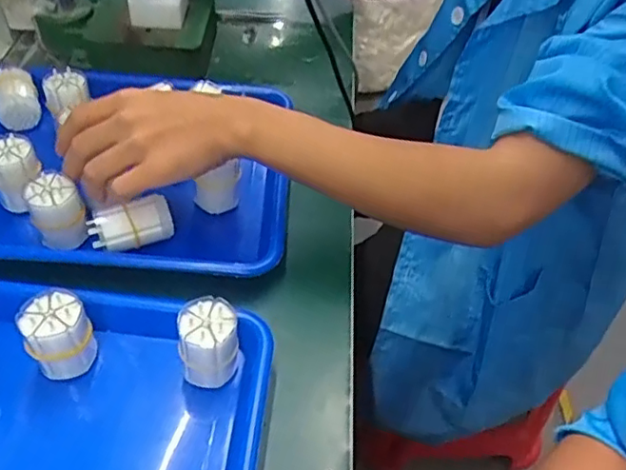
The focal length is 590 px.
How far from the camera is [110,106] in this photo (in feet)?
1.46

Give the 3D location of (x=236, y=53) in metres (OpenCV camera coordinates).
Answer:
(-0.094, -0.222, 0.730)

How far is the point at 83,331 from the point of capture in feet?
1.31

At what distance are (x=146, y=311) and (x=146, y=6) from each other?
37.5 centimetres

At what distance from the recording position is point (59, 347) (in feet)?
1.27

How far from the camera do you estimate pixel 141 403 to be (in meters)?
0.42

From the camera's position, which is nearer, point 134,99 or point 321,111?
point 134,99

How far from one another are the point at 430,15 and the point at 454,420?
140.2 cm

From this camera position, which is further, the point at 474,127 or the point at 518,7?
the point at 474,127

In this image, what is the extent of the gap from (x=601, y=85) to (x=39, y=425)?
45.2 cm

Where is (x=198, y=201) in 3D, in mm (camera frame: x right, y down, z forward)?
(-103, -30, 535)

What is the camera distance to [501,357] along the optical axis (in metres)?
0.75

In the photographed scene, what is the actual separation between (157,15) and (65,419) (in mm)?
438

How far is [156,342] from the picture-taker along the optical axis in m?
0.44

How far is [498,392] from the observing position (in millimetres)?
798

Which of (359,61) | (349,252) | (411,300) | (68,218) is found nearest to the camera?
(68,218)

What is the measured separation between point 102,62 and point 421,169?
41.3 centimetres

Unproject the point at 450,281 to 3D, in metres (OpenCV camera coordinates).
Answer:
(0.165, 0.055, 0.714)

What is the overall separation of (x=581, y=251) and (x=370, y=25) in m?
1.42

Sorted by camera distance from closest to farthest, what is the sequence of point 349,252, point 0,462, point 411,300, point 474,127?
point 0,462
point 349,252
point 474,127
point 411,300

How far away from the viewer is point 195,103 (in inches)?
17.28

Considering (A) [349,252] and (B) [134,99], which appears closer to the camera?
(B) [134,99]

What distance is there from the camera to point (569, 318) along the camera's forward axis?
0.77 metres
